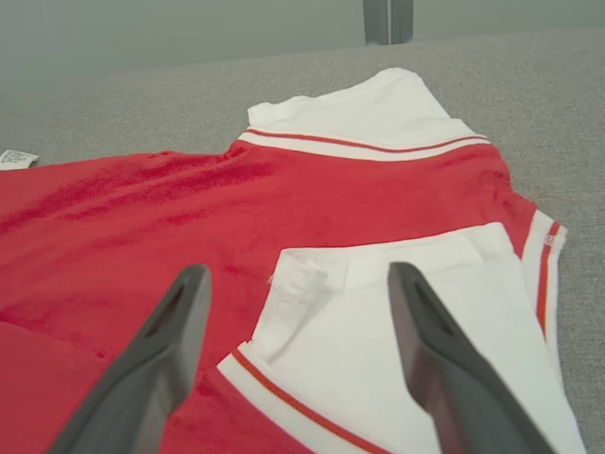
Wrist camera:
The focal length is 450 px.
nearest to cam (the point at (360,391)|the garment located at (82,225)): point at (360,391)
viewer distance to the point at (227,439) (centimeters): 18.6
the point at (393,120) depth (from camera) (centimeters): 32.8
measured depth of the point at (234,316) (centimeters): 23.1
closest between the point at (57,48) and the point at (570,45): point at (570,45)
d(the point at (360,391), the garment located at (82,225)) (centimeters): 21.8
